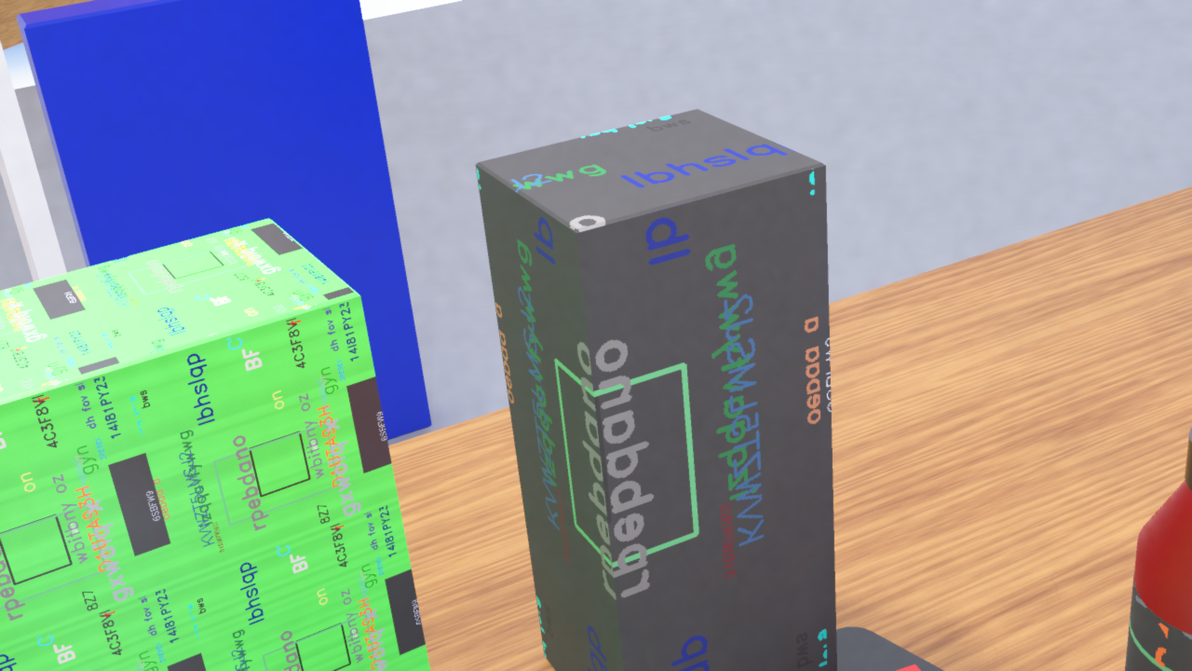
In the actual world, the box at pixel (670, 394) is how far from the surface at (813, 244) in millimetres? A rough figure will do.
Answer:
58 mm
dist the surface at (8, 321) to the surface at (172, 374) in millimetres? A rough figure will do.
Answer:
47 mm
Tell me: the surface at (1077, 556) or the box at pixel (670, 394), which is nearer the camera?
Answer:
the box at pixel (670, 394)
camera to the surface at (8, 321) distance pls
Report lengths in millimetres. A rough figure will do.
Answer:
293 mm
please estimate depth for the surface at (197, 469)
Report lengths in millimetres. A rough figure will do.
Answer:
284 mm
Hey, which is nearer the camera, the surface at (172, 374) or the surface at (832, 262)?
Answer:
the surface at (172, 374)
